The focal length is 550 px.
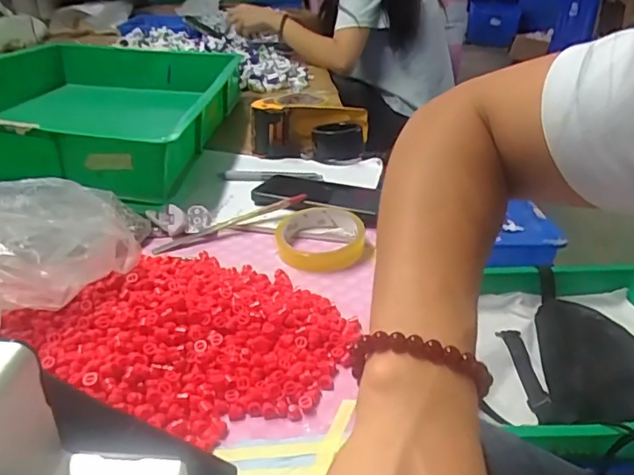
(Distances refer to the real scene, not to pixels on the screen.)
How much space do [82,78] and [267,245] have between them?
1.166 metres

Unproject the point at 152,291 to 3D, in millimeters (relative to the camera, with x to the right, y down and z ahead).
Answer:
(-136, 45, 454)

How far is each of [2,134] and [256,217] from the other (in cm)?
30.6

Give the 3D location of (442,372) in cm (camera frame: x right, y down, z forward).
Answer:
(5.3, 5.6, 22.9)

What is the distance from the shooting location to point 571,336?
88.7cm

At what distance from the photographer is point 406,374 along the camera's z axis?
0.224m

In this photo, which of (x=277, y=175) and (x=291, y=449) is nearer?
(x=291, y=449)

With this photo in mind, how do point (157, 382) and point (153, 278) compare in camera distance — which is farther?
point (153, 278)

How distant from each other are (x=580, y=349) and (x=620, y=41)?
2.277ft

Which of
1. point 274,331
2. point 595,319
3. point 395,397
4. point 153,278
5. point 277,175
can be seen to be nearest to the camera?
point 395,397

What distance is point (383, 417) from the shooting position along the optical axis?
216 millimetres

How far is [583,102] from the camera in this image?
0.271 metres

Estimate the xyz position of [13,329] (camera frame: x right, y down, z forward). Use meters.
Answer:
(-0.239, 0.073, 0.434)

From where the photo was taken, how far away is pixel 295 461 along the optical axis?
341 millimetres

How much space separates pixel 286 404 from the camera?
37.8cm

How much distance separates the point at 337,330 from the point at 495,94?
21.4 cm

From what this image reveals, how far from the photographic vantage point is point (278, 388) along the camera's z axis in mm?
382

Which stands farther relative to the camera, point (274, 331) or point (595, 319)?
point (595, 319)

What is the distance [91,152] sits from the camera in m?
0.625

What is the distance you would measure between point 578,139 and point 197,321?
0.965 feet

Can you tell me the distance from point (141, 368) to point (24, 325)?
0.123m

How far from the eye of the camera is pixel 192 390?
380 millimetres

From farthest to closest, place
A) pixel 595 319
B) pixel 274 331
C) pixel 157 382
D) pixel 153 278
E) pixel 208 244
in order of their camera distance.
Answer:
1. pixel 595 319
2. pixel 208 244
3. pixel 153 278
4. pixel 274 331
5. pixel 157 382
